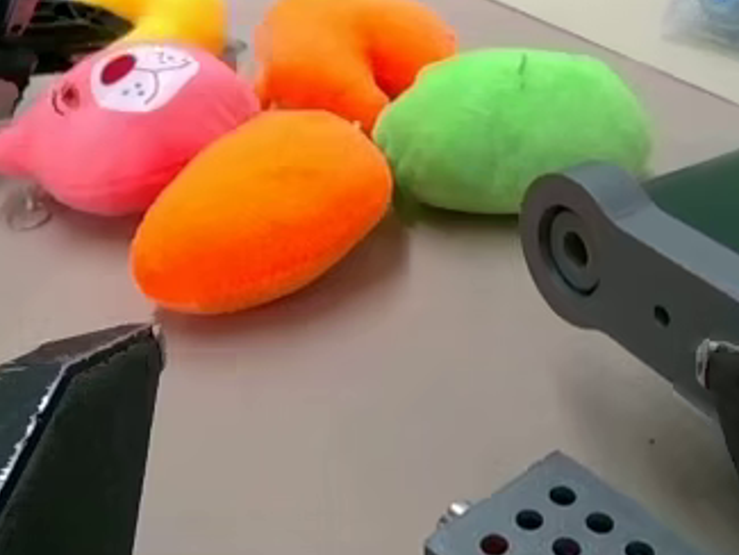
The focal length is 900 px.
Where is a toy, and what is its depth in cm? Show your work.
Position in the image: (287, 192)
Edge pixels: (169, 307), (351, 126)
Apparent size = √((351 - 169)² + (307 - 126)²) = 257 px
Actual size ≈ 9.0 cm
Distance from the camera = focal length × actual size / apparent size = 900 × 9.0 / 257 = 31.5 cm
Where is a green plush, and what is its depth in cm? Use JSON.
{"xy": [490, 121], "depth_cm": 32.8}
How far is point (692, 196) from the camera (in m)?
0.223
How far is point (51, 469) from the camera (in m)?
0.068
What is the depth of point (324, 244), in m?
0.297
